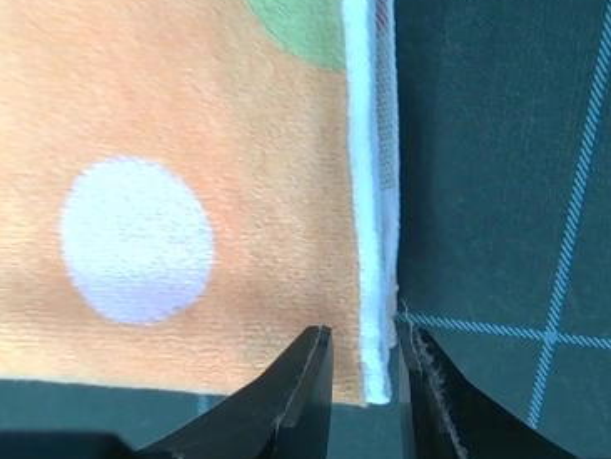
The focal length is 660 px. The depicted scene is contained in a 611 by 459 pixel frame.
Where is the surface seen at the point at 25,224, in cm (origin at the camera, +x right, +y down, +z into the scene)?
(-7.6, -0.1, 18.8)

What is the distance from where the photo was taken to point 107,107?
0.17m

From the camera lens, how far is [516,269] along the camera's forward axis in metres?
0.18

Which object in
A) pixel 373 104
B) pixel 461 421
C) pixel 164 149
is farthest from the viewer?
pixel 164 149

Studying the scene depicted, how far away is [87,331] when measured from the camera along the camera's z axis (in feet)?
0.61

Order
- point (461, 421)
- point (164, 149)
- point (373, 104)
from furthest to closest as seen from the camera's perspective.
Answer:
point (164, 149)
point (373, 104)
point (461, 421)

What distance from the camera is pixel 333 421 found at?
205 mm

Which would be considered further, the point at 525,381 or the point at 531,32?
the point at 525,381

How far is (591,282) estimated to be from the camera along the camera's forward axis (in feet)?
0.57

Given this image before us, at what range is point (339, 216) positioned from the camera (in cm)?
16.3

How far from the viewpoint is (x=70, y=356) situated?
0.19 meters

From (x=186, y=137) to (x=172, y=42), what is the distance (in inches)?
0.90

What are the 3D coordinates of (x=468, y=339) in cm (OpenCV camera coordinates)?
(4.8, 3.2, 18.6)

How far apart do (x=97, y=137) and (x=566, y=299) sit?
133 millimetres

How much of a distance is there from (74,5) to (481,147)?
0.344 feet

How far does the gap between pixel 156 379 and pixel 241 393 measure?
0.09 meters

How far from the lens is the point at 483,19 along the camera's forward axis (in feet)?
0.53

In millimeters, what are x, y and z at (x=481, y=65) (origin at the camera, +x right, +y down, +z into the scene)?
(45, -41, 165)

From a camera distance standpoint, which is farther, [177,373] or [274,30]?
[177,373]

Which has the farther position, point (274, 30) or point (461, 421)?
point (274, 30)

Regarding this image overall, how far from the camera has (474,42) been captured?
164 mm

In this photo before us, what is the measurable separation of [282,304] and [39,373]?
7.5cm
